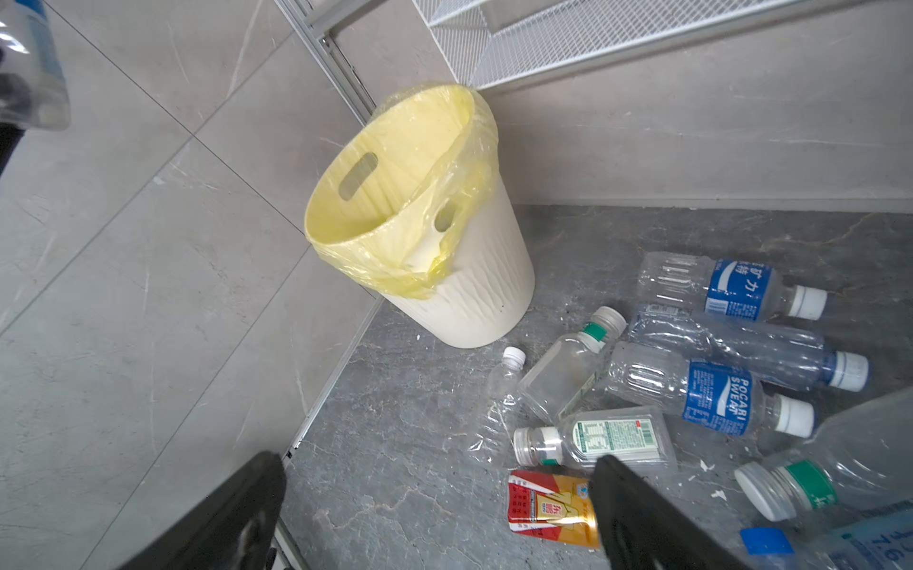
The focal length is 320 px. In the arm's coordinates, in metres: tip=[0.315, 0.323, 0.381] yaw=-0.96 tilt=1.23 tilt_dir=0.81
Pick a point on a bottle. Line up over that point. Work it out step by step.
Bottle: pixel (730, 288)
Spot straight below the gripper: (598, 546)
Offset right in the picture ≈ 0.209 m
Offset up in the picture ≈ 0.201 m
Picture right, in the arm's axes = (cos(yaw), sin(yaw)) = (cos(-0.96), sin(-0.96)) = (0.574, -0.819)
Picture up, in the arm's axes = (-sin(yaw), cos(yaw)) = (0.819, 0.574)
Move = offset right * picture right + offset up * picture up = 0.209 * (0.574, -0.819) + 0.201 * (0.819, 0.574) = (0.285, -0.056) m
Goal = tip + move = (0.315, 0.323) + (0.285, -0.056) = (0.600, 0.267) m
Distance to move = sqrt(0.285^2 + (-0.056)^2) = 0.290 m
Lined up before moving (within 0.02 m)? 0.290 >= 0.02, so no
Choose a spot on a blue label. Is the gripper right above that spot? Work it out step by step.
Blue label: pixel (718, 404)
Spot straight below the gripper: (598, 546)
Offset right in the picture ≈ 0.146 m
Offset up in the picture ≈ 0.094 m
Picture right, in the arm's axes = (cos(yaw), sin(yaw)) = (cos(-0.96), sin(-0.96)) = (0.574, -0.819)
Picture up, in the arm's axes = (-sin(yaw), cos(yaw)) = (0.819, 0.574)
Move = offset right * picture right + offset up * picture up = 0.146 * (0.574, -0.819) + 0.094 * (0.819, 0.574) = (0.161, -0.066) m
Goal = tip + move = (0.315, 0.323) + (0.161, -0.066) = (0.476, 0.257) m
Distance to move = sqrt(0.161^2 + (-0.066)^2) = 0.174 m
Lined up (within 0.02 m)? 0.174 >= 0.02, so no
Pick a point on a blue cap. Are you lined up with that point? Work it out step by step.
Blue cap: pixel (765, 541)
Spot straight below the gripper: (598, 546)
Offset right in the picture ≈ 0.135 m
Offset up in the picture ≈ -0.002 m
Picture right, in the arm's axes = (cos(yaw), sin(yaw)) = (cos(-0.96), sin(-0.96)) = (0.574, -0.819)
Picture up, in the arm's axes = (-sin(yaw), cos(yaw)) = (0.819, 0.574)
Move = offset right * picture right + offset up * picture up = 0.135 * (0.574, -0.819) + (-0.002) * (0.819, 0.574) = (0.076, -0.112) m
Goal = tip + move = (0.315, 0.323) + (0.076, -0.112) = (0.391, 0.211) m
Distance to move = sqrt(0.076^2 + (-0.112)^2) = 0.135 m
Lined up (within 0.02 m)? 0.135 >= 0.02, so no
